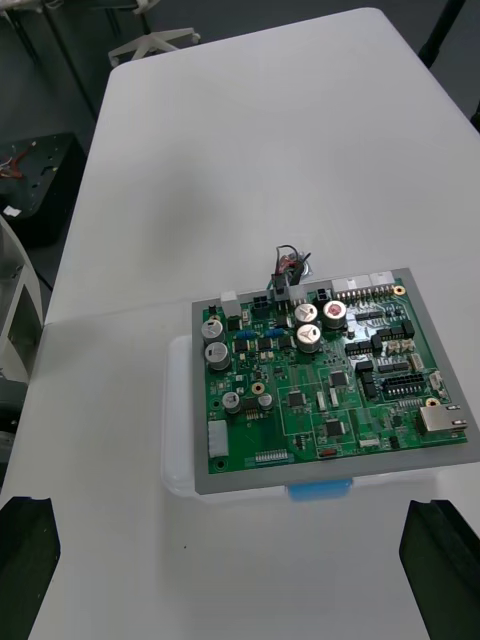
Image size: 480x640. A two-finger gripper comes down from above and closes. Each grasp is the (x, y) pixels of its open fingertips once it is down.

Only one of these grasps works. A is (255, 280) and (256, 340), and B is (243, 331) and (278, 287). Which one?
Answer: A

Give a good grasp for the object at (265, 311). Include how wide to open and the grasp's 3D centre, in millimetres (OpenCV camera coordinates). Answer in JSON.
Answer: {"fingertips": [[259, 282], [264, 336]], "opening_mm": 55, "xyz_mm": [23, -11, 332]}

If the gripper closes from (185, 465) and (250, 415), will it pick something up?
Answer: No

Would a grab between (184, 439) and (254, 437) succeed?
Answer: Yes

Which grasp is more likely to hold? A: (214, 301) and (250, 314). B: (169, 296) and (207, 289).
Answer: A

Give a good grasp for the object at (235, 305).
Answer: [[212, 312], [252, 302]]

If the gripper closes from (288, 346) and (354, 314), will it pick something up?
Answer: Yes

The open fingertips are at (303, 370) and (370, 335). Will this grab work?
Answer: No

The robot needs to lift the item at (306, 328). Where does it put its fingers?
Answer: [[281, 329], [361, 330]]

